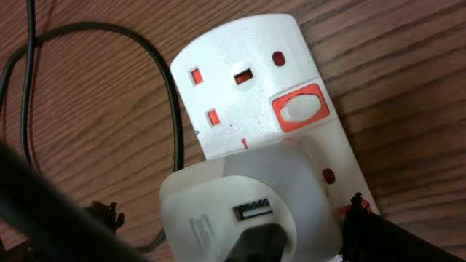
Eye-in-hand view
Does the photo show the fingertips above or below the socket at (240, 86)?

The fingertips appear below the socket at (240, 86) in the photo.

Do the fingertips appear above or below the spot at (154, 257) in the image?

The fingertips appear above the spot at (154, 257) in the image.

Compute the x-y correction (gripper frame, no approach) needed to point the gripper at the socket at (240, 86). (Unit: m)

You'd move 0.004 meters right and 0.044 meters up.

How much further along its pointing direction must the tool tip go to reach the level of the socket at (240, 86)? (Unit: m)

The socket at (240, 86) is 0.035 meters ahead.

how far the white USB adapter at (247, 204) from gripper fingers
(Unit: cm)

Around 2.0 centimeters, I'd say.

